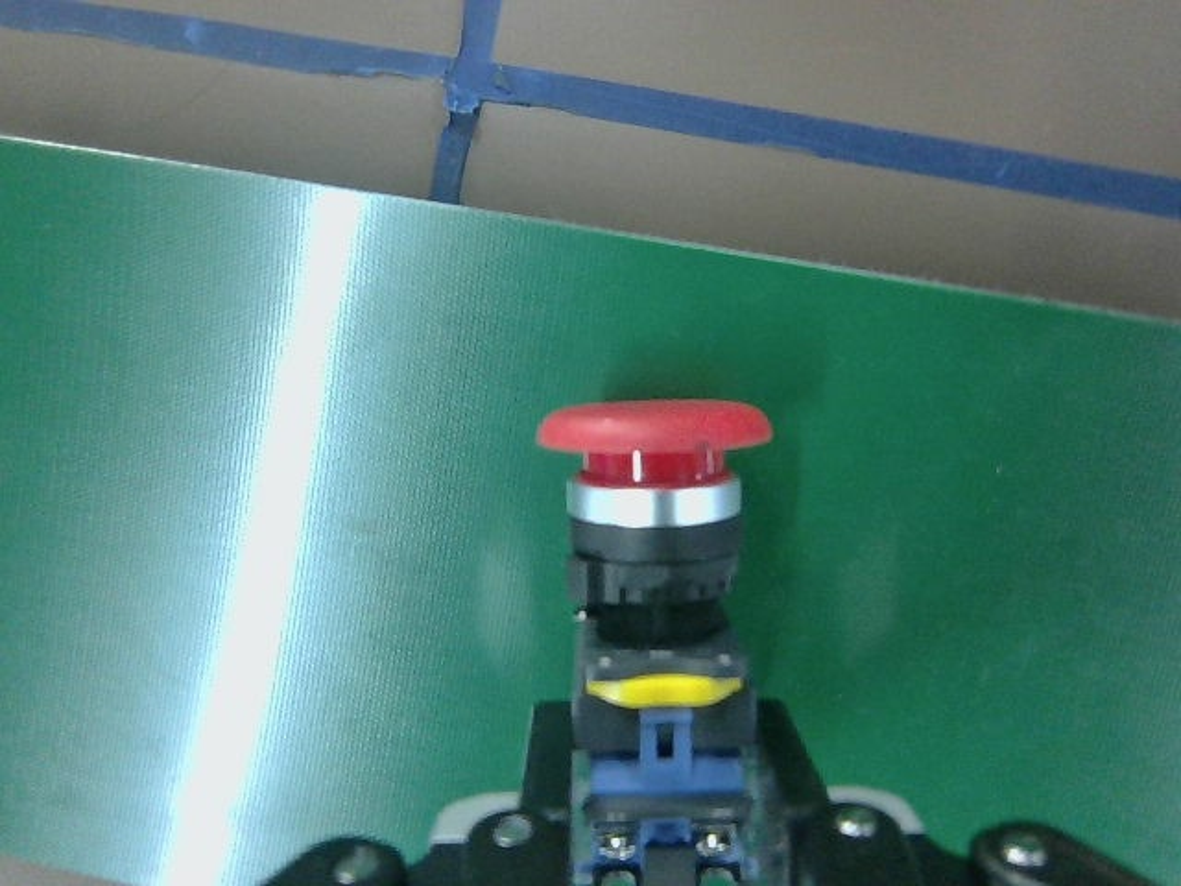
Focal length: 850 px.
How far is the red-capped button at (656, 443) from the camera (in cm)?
15.1
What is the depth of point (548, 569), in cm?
16.9
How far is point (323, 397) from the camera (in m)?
0.17
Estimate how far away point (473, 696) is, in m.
0.17
